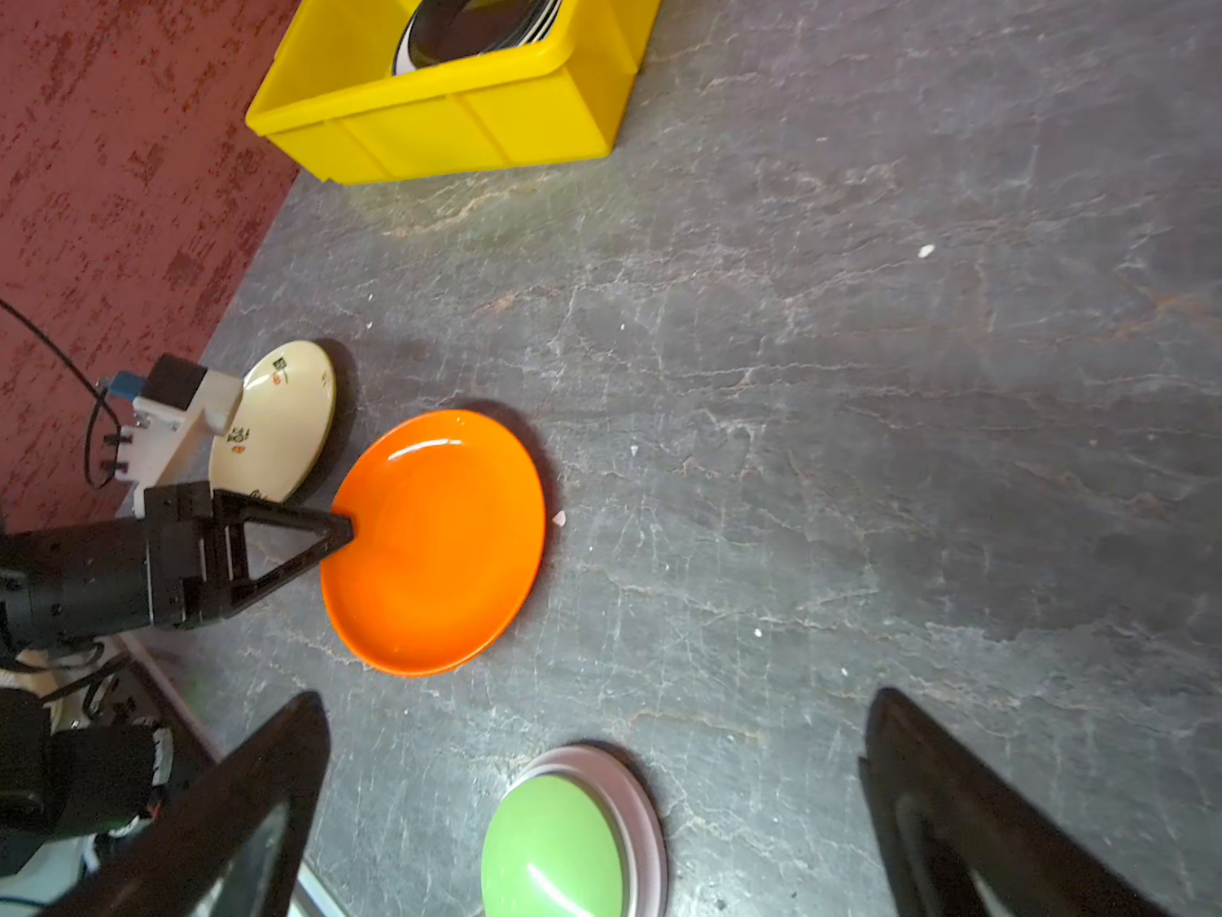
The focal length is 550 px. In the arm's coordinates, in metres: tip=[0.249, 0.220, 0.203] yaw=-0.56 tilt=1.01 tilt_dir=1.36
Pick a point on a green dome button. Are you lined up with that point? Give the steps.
Green dome button: at (549, 850)
Spot straight below the gripper: (780, 708)
Offset right in the image ~ -0.099 m
Offset up in the image ~ -0.051 m
Image right, in the arm's axes = (cos(yaw), sin(yaw)) = (cos(-0.56), sin(-0.56)) = (0.847, -0.531)
Image up, in the arm's axes = (-sin(yaw), cos(yaw)) = (0.531, 0.847)
Move = offset right * image right + offset up * image up = -0.099 * (0.847, -0.531) + (-0.051) * (0.531, 0.847) = (-0.111, 0.009) m
Goal = tip + move = (0.249, 0.220) + (-0.111, 0.009) = (0.138, 0.229) m
Distance to move = sqrt((-0.111)**2 + 0.009**2) = 0.111 m
Lined up (within 0.02 m)? 0.111 >= 0.02, so no
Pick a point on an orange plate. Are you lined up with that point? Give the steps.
Orange plate: at (430, 579)
Spot straight below the gripper: (780, 708)
Offset right in the image ~ -0.202 m
Offset up in the image ~ 0.068 m
Image right, in the arm's axes = (cos(yaw), sin(yaw)) = (cos(-0.56), sin(-0.56)) = (0.847, -0.531)
Image up, in the arm's axes = (-sin(yaw), cos(yaw)) = (0.531, 0.847)
Move = offset right * image right + offset up * image up = -0.202 * (0.847, -0.531) + 0.068 * (0.531, 0.847) = (-0.135, 0.165) m
Goal = tip + move = (0.249, 0.220) + (-0.135, 0.165) = (0.114, 0.385) m
Distance to move = sqrt((-0.135)**2 + 0.165**2) = 0.213 m
Lined up (within 0.02 m)? 0.213 >= 0.02, so no
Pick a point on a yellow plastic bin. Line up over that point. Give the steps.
Yellow plastic bin: at (517, 107)
Spot straight below the gripper: (780, 708)
Offset right in the image ~ -0.112 m
Offset up in the image ~ 0.355 m
Image right, in the arm's axes = (cos(yaw), sin(yaw)) = (cos(-0.56), sin(-0.56)) = (0.847, -0.531)
Image up, in the arm's axes = (-sin(yaw), cos(yaw)) = (0.531, 0.847)
Move = offset right * image right + offset up * image up = -0.112 * (0.847, -0.531) + 0.355 * (0.531, 0.847) = (0.094, 0.360) m
Goal = tip + move = (0.249, 0.220) + (0.094, 0.360) = (0.343, 0.580) m
Distance to move = sqrt(0.094**2 + 0.360**2) = 0.372 m
Lined up already (within 0.02 m)? 0.372 >= 0.02, so no
